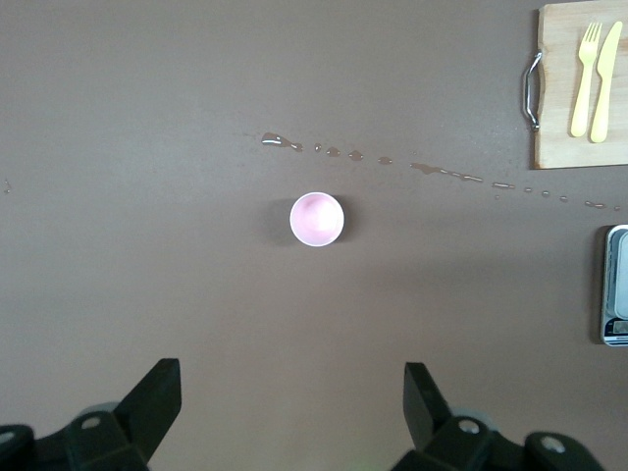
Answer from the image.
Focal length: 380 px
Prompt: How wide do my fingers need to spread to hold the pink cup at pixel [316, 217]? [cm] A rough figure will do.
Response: 8

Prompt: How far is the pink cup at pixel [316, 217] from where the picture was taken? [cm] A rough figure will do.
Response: 61

